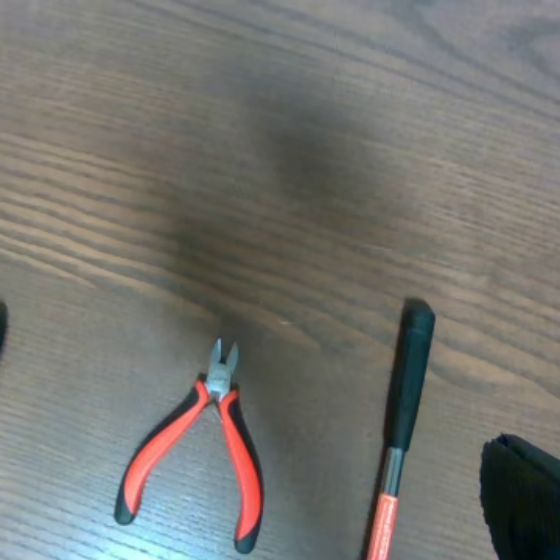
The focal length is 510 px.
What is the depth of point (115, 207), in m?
0.308
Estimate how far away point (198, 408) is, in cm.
27.3
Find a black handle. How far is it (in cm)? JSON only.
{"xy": [416, 316], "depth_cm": 29.3}
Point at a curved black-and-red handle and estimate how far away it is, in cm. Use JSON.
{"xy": [167, 434], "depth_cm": 26.8}
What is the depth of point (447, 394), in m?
0.292
